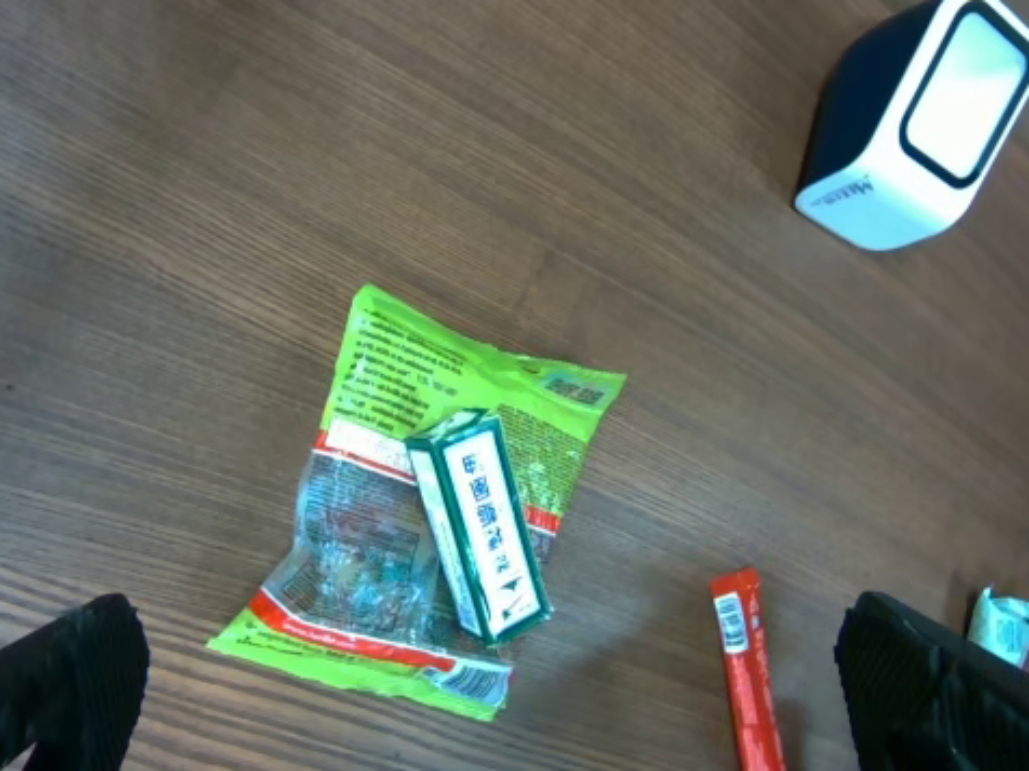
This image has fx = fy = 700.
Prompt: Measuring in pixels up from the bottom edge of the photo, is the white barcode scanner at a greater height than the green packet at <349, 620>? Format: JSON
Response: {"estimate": "yes"}

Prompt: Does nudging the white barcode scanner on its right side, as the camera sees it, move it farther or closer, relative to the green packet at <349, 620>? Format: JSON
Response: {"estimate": "closer"}

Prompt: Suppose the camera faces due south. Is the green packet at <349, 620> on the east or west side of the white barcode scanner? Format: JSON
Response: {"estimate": "east"}

